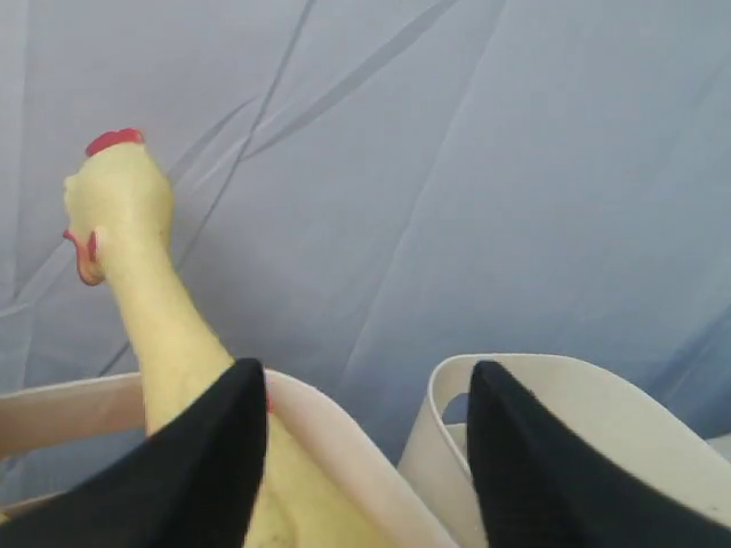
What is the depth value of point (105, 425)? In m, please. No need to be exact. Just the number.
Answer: 0.21
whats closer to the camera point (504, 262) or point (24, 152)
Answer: point (24, 152)
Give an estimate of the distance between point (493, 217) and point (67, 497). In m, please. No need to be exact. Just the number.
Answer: 0.43
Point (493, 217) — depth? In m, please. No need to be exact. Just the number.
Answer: 0.47
